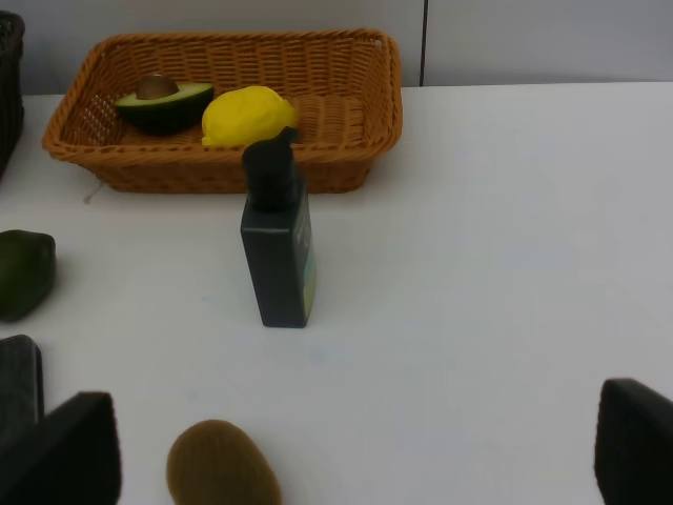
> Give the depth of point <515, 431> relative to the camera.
39.9 centimetres
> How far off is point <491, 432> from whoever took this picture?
40.0 centimetres
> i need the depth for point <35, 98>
70.0 centimetres
